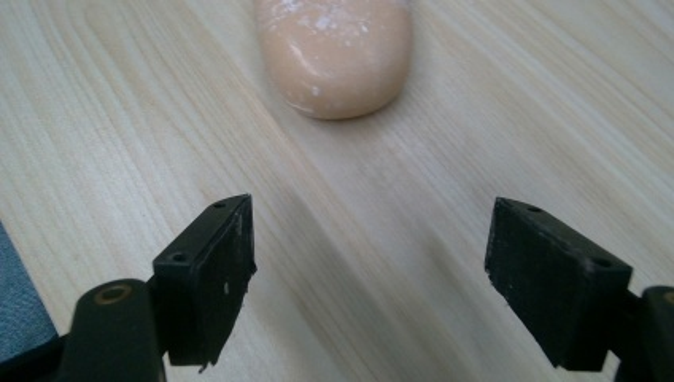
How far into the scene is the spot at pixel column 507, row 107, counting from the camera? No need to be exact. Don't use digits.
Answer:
Thirteen centimetres
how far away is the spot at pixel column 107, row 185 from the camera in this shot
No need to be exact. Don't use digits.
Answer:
Thirteen centimetres
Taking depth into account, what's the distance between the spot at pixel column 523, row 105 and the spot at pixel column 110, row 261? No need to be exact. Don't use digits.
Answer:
Seventeen centimetres
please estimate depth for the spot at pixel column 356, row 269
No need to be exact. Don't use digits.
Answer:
Twelve centimetres
